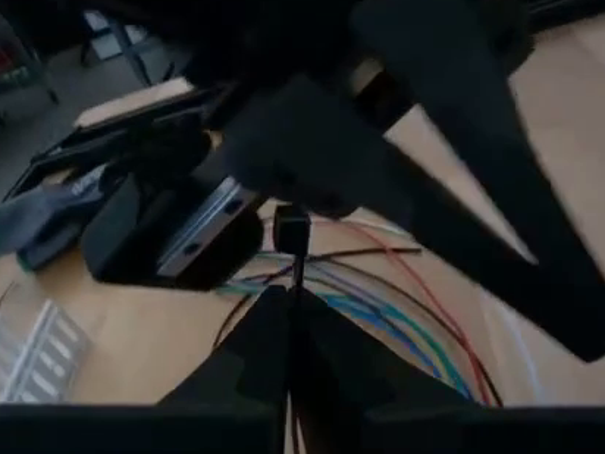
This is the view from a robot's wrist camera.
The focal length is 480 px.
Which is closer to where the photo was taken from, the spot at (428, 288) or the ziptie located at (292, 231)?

the ziptie located at (292, 231)

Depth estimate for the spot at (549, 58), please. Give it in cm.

roughly 41.2 centimeters

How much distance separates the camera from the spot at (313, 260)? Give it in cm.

roughly 32.6 centimeters

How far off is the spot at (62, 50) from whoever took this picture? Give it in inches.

roughly 152.5 inches

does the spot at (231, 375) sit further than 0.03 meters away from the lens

yes

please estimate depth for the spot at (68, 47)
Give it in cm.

roughly 371.1 centimeters

